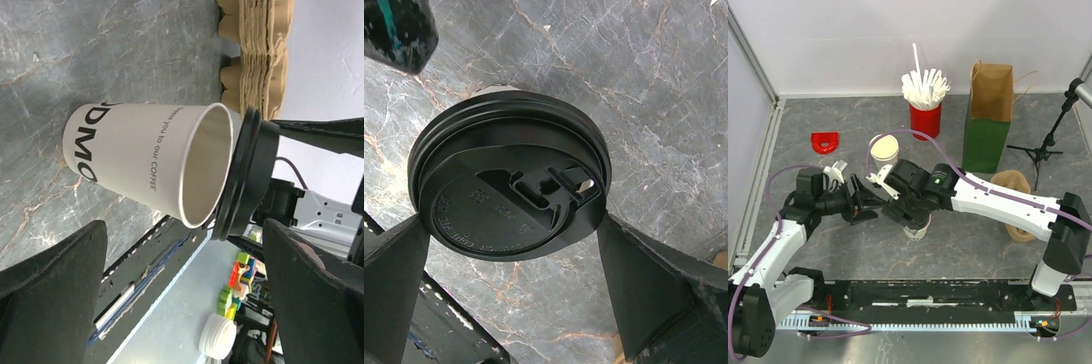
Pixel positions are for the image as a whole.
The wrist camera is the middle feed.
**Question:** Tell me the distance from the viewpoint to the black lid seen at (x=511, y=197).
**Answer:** Somewhere near 12.8 cm.

